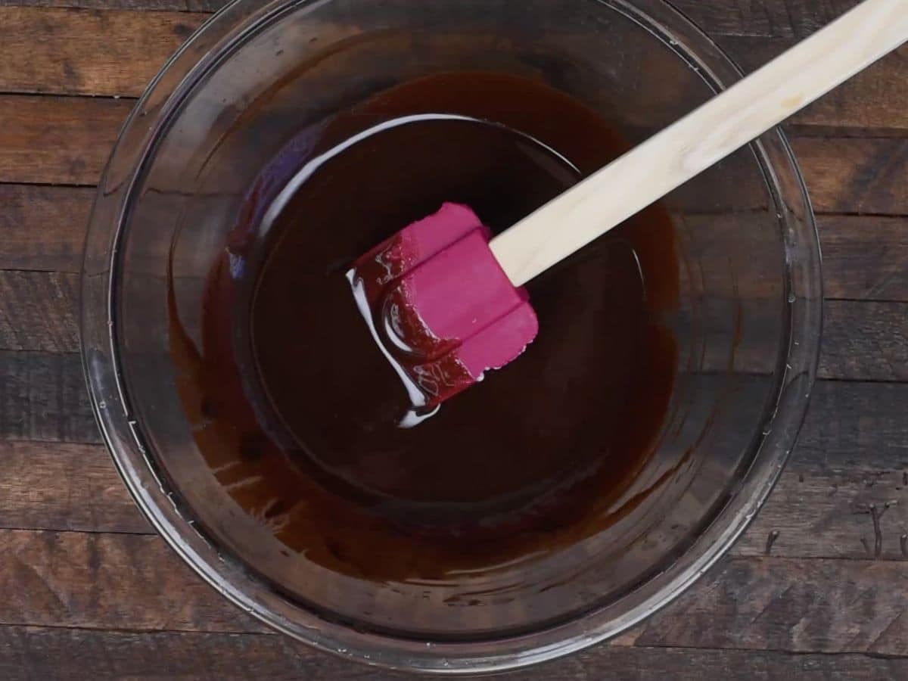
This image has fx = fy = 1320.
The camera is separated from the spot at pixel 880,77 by 45cm.
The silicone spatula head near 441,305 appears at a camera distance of 41cm.
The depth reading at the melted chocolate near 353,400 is 43cm.
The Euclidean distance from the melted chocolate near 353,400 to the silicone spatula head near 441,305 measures 5cm.
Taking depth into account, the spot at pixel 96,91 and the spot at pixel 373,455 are 15cm apart.
